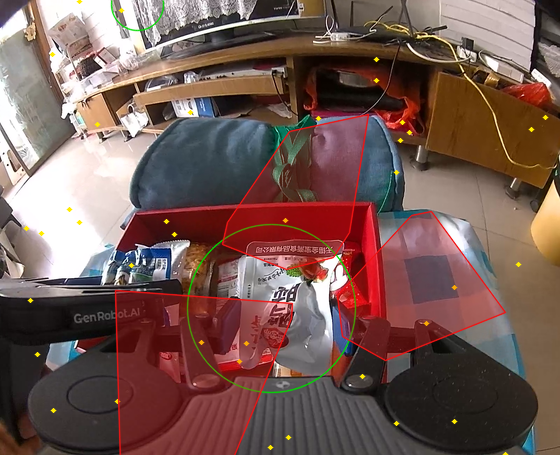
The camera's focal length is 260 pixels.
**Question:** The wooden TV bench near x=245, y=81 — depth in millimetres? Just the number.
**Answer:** 638

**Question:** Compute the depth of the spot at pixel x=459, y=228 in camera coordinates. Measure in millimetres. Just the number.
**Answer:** 266

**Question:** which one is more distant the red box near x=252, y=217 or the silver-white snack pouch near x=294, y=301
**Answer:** red box

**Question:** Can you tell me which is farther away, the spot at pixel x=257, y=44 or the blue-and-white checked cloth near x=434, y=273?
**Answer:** spot at pixel x=257, y=44

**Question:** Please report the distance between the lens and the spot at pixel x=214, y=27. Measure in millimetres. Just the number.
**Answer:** 698

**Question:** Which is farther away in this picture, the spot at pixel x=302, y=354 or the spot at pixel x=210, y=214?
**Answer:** spot at pixel x=210, y=214

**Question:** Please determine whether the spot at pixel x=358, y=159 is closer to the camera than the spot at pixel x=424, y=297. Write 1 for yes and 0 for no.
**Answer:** 0

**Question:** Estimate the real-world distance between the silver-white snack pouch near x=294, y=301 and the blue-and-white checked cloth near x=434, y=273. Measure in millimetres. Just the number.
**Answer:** 192

